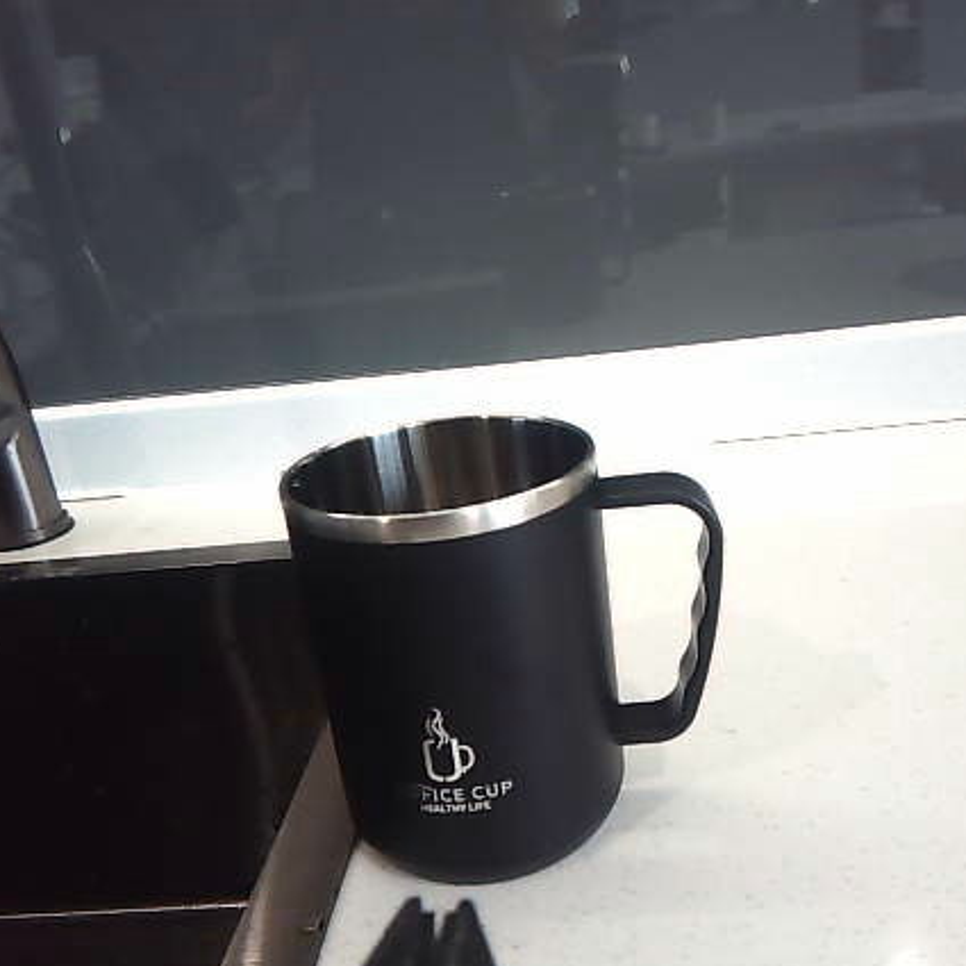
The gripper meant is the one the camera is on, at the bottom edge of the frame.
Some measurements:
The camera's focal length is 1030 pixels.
From the fingertips, the distance to the mug at (x=460, y=660) comes to 152 mm.
